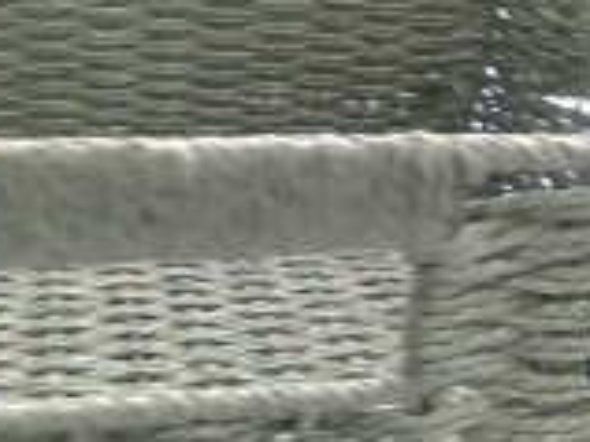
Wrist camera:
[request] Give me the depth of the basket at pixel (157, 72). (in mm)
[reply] 361 mm.
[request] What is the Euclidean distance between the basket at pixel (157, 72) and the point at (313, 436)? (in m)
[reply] 0.232 m.
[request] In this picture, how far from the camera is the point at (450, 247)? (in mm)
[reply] 159 mm.
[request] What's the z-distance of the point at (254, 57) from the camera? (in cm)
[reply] 37.5 cm.
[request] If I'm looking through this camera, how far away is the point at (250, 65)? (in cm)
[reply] 37.6 cm.
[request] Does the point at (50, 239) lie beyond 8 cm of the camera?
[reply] Yes.
